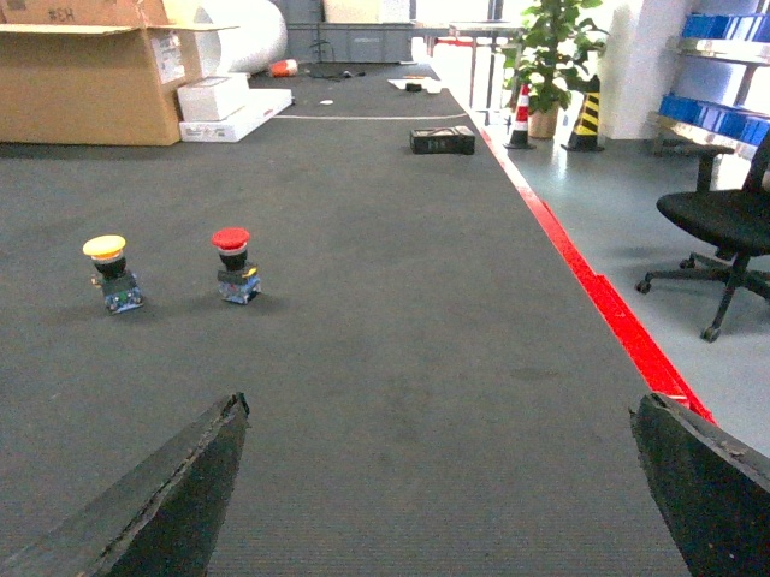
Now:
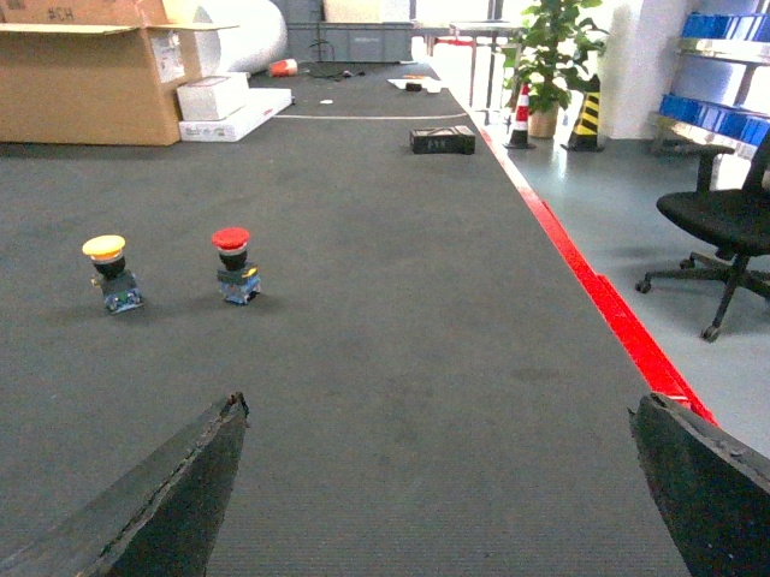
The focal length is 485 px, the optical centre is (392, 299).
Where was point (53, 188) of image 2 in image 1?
[54, 188]
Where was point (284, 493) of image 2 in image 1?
[284, 492]
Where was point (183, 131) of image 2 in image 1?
[183, 132]
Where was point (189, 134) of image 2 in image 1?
[189, 134]
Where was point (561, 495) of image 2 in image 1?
[561, 494]
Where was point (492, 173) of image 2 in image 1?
[492, 173]
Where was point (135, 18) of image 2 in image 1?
[135, 19]
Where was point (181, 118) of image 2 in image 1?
[181, 118]
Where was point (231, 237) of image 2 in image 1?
[231, 237]
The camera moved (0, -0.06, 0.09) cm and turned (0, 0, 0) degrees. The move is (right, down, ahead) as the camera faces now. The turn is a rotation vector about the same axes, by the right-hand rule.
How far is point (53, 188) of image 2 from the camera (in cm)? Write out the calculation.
Same point in image 1: (54, 188)
Lens distortion: small
Without the rotation = (54, 188) rotated by (0, 0, 0) degrees = (54, 188)
Disparity in x = 54 - 53 = 1 px, too small to triangulate
Depth ≈ 89.2 cm
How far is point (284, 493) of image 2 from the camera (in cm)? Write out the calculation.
Same point in image 1: (284, 492)
Lens distortion: small
Without the rotation = (284, 492) rotated by (0, 0, 0) degrees = (284, 492)
Disparity in y = 492 - 493 = -1 px, too small to triangulate
Depth ≈ 33.6 cm
